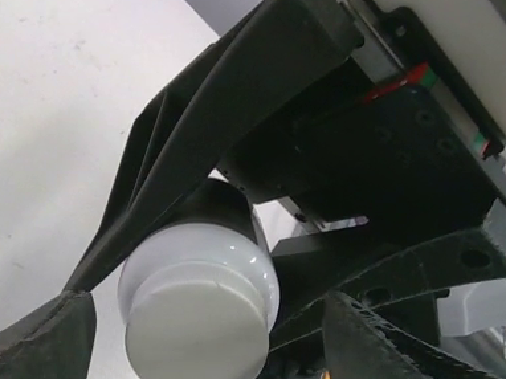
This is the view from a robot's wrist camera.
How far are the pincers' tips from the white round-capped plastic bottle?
1.6 centimeters
